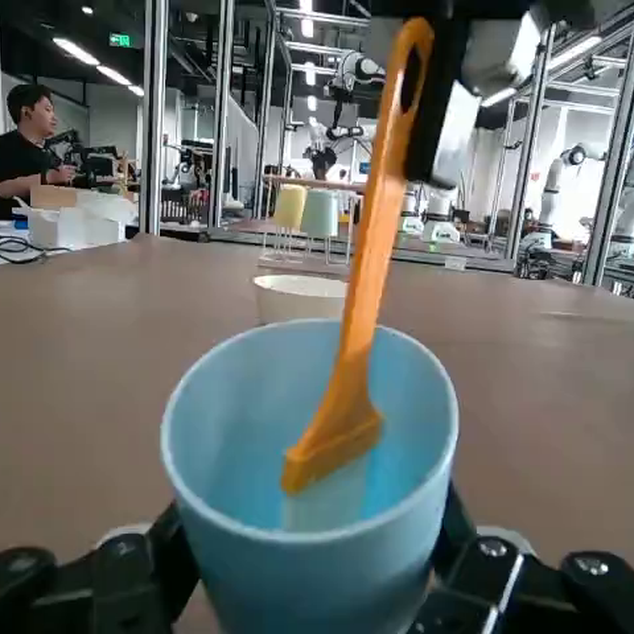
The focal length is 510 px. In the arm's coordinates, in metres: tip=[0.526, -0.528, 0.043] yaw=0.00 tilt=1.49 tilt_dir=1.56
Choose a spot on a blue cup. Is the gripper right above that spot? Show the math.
Blue cup: at (311, 571)
Going straight down, the gripper lands at: (325, 490)
Offset right in the picture ≈ 0.000 m
Offset up in the picture ≈ -0.062 m
Picture right, in the arm's axes = (cos(yaw), sin(yaw)) = (cos(0.00), sin(0.00)) = (1.000, 0.000)
Picture up, in the arm's axes = (-sin(yaw), cos(yaw)) = (0.000, 1.000)
Move = offset right × picture right + offset up × picture up = 0.000 × (1.000, 0.000) + (-0.062) × (0.000, 1.000) = (0.000, -0.062) m
New position = tip + move = (0.526, -0.528) + (0.000, -0.062) = (0.526, -0.590) m
Length of the move = √(0.000² + (-0.062)²) = 0.062 m
Lined up (within 0.02 m)? 0.062 ≥ 0.02, so no
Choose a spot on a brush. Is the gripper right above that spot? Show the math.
Brush: at (363, 276)
Going straight down, the gripper lands at: (325, 490)
Offset right in the picture ≈ 0.005 m
Offset up in the picture ≈ -0.021 m (measured in the arm's xy plane; from this camera angle, the point appears above the landing spot)
Picture right, in the arm's axes = (cos(yaw), sin(yaw)) = (cos(0.00), sin(0.00)) = (1.000, 0.000)
Picture up, in the arm's axes = (-sin(yaw), cos(yaw)) = (0.000, 1.000)
Move = offset right × picture right + offset up × picture up = 0.005 × (1.000, 0.000) + (-0.021) × (0.000, 1.000) = (0.005, -0.021) m
New position = tip + move = (0.526, -0.528) + (0.005, -0.021) = (0.531, -0.549) m
Length of the move = √(0.005² + (-0.021)²) = 0.022 m
Lined up (within 0.02 m)? 0.022 ≥ 0.02, so no
